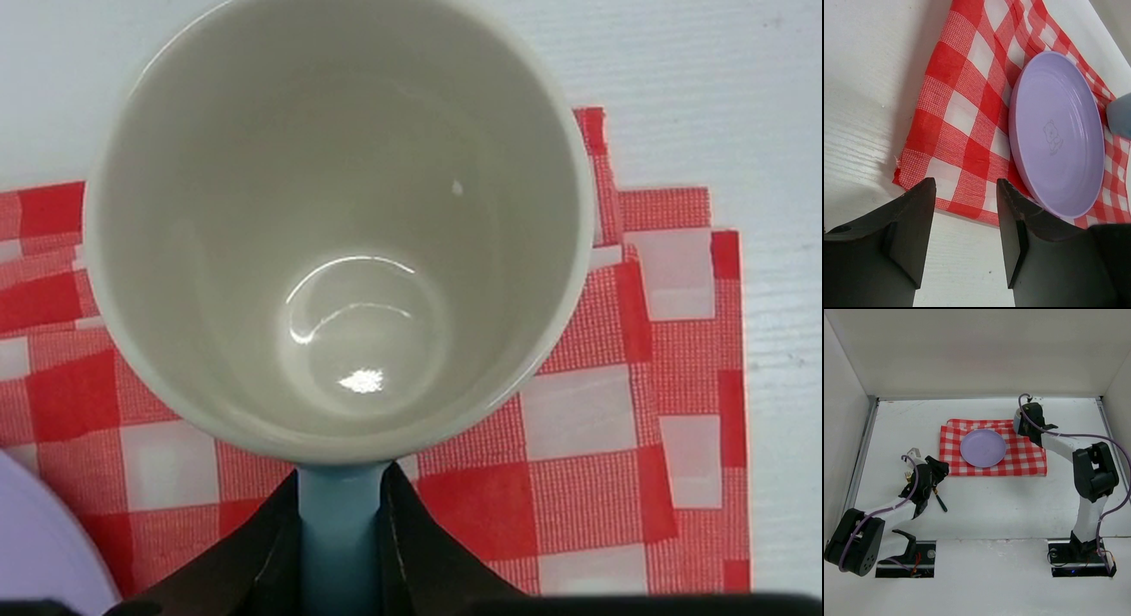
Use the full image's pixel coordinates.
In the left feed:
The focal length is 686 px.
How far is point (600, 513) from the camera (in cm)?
19.8
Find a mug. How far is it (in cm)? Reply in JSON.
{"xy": [337, 232], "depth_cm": 15.9}
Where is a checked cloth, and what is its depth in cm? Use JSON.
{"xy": [577, 441], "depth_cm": 20.0}
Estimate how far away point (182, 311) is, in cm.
13.2
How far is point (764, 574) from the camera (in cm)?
20.3
